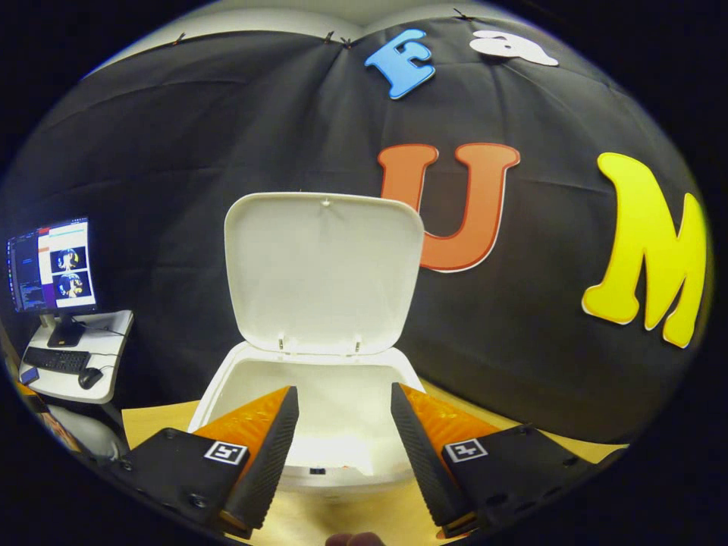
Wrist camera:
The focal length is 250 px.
How far does the lid at <323, 273> lie from the point of view of this shot in mm? Tell me briefly. -> Estimated at 231 millimetres.
How far does the camera sit from the point at <236, 356> in mm? Tell me briefly. -> Approximately 236 millimetres.
What's the distance from my viewpoint to the point at <365, 135> in mm? Tell me briefly. -> 566 millimetres.
depth from camera for the point at <500, 359>
(Unit: mm) Tell me briefly. -> Looks like 391 millimetres.
Which is nearer to us in this shot, the point at <153, 218> or the point at <433, 374>? Tell me briefly. -> the point at <433, 374>
The point at <193, 313> is it farther from camera than the point at <491, 402>? -> Yep.
What is the direct line distance between the lid at <323, 273> and the point at <193, 313> in mm? Tell me briefly. -> It's about 860 millimetres.
